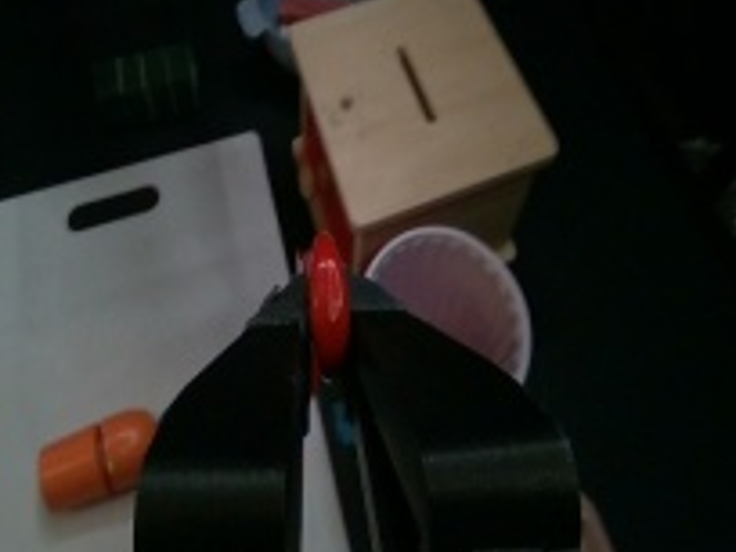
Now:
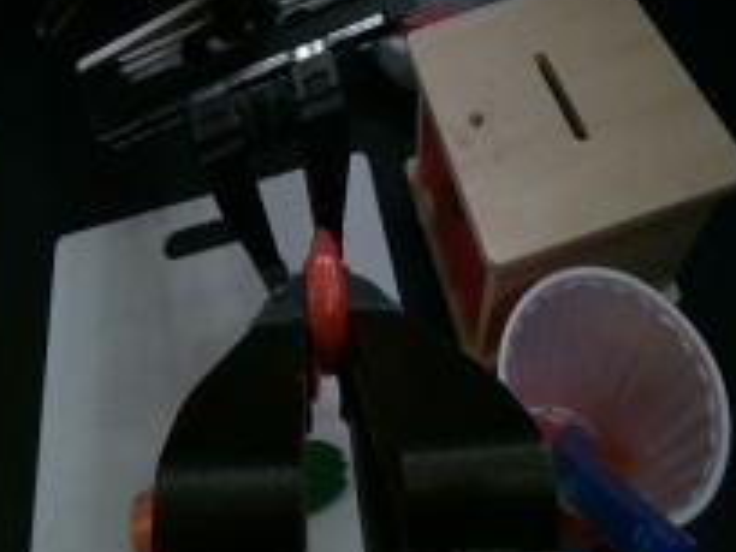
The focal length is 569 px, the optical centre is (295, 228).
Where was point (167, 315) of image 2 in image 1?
[70, 284]
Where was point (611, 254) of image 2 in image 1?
[450, 216]
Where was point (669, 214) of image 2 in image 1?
[496, 183]
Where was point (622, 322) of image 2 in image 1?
[459, 271]
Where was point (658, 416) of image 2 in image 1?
[486, 346]
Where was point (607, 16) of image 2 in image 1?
[457, 17]
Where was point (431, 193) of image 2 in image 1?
[313, 167]
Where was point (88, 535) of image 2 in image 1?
out of view
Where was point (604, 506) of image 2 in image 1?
hidden
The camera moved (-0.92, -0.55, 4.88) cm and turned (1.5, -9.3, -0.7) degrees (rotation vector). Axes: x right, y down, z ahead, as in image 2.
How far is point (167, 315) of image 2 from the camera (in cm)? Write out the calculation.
Match in image 1: (70, 284)
Lens distortion: small, but non-square pixels can throw off triangulation
Depth by eye ≈ 45.8 cm
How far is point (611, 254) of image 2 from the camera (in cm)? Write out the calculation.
Match in image 1: (450, 216)
Lens distortion: small
Without the rotation = (450, 216) rotated by (-1.5, 9.3, 0.7) degrees = (555, 233)
Shift in x = 555 − 611 = -56 px
Pixels from centre = 555 − 295 = 260 px
Depth = (focal length × move right − pixels from centre × move ahead) ÷ shift = (569 × (-0.92) − 260 × 4.88) ÷ (-56) = (-523.48 − 1268.8) ÷ (-56) = -1792.28 ÷ (-56) = 32.0 cm
